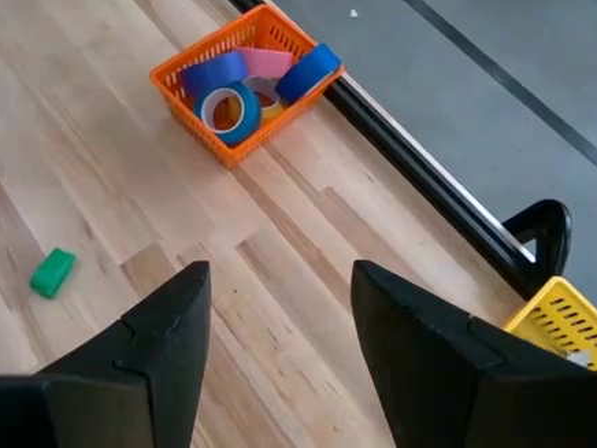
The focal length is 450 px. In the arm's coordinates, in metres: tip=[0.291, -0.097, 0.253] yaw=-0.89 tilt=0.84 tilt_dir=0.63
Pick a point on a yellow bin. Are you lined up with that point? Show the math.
Yellow bin: pixel (560, 324)
Going straight down, the gripper lands at: (239, 382)
Gap right in the image ≈ 0.268 m
Gap up in the image ≈ 0.044 m
Image right, in the arm's axes = (cos(yaw), sin(yaw)) = (cos(-0.89), sin(-0.89)) = (0.629, -0.777)
Image up, in the arm's axes = (-sin(yaw), cos(yaw)) = (0.777, 0.629)
Move = gap right * image right + gap up * image up = 0.268 * (0.629, -0.777) + 0.044 * (0.777, 0.629) = (0.203, -0.181) m
New position = tip + move = (0.291, -0.097) + (0.203, -0.181) = (0.494, -0.278) m
Distance to move = sqrt(0.203^2 + (-0.181)^2) = 0.272 m
Lined up (within 0.02 m)? 0.272 >= 0.02, so no
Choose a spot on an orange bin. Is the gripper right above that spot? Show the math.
Orange bin: pixel (262, 29)
Going straight down, the gripper lands at: (239, 382)
Gap right in the image ≈ 0.020 m
Gap up in the image ≈ 0.336 m
Image right, in the arm's axes = (cos(yaw), sin(yaw)) = (cos(-0.89), sin(-0.89)) = (0.629, -0.777)
Image up, in the arm's axes = (-sin(yaw), cos(yaw)) = (0.777, 0.629)
Move = gap right * image right + gap up * image up = 0.020 * (0.629, -0.777) + 0.336 * (0.777, 0.629) = (0.274, 0.196) m
New position = tip + move = (0.291, -0.097) + (0.274, 0.196) = (0.565, 0.099) m
Distance to move = sqrt(0.274^2 + 0.196^2) = 0.337 m
Lined up (within 0.02 m)? 0.337 >= 0.02, so no
